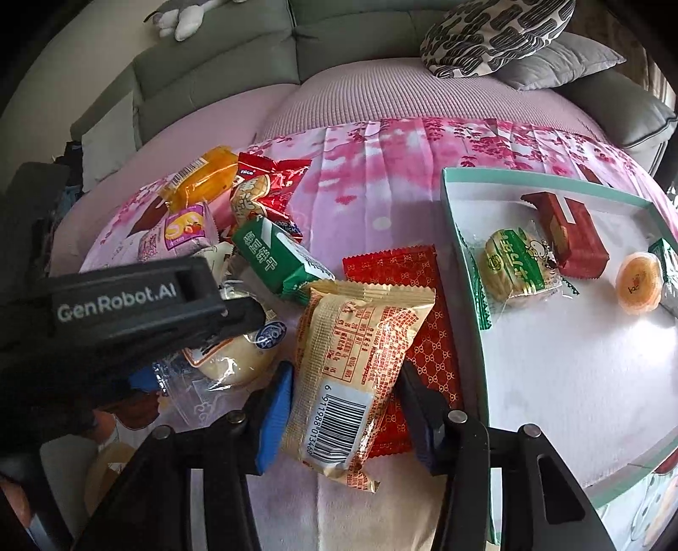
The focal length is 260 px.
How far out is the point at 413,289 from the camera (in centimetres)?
11.6

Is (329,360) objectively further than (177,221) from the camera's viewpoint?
No

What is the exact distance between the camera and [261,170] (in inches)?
7.14

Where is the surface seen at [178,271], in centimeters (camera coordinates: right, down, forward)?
(-4.7, -0.8, 6.4)

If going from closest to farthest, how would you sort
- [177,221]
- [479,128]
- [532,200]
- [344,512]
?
[344,512] < [532,200] < [177,221] < [479,128]

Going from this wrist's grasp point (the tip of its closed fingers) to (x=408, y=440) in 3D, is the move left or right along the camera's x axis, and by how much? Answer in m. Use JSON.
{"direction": "right", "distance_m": 0.031}

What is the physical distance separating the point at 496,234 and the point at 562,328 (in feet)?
0.241

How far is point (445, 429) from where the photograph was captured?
0.236 feet

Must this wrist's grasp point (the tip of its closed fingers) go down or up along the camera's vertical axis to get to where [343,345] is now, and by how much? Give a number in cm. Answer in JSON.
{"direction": "up", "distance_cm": 1.8}

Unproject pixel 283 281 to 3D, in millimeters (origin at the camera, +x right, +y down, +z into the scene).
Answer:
(-31, -9, 133)

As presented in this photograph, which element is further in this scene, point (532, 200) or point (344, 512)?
point (532, 200)

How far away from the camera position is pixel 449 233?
0.170 m

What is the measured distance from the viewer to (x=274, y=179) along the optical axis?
6.85 inches

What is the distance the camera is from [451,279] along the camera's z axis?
0.500ft

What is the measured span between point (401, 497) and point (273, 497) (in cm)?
6.9

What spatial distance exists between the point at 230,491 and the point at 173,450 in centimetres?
2.7

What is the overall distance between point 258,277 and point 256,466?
11.0cm

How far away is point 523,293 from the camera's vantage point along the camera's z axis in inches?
4.52

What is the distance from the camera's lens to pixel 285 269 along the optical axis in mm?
134

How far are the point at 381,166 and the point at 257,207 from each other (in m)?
0.124

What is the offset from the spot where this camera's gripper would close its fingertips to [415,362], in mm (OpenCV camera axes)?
(36, -3, 1)

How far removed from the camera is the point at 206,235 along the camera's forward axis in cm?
20.0

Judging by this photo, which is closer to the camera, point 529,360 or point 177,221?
point 529,360

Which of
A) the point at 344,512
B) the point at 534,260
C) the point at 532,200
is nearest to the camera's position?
the point at 344,512

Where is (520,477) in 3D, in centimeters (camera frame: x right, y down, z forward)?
(5.1, 5.1, 4.8)

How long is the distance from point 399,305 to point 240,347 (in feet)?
0.276

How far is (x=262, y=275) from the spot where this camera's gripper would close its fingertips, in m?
0.068
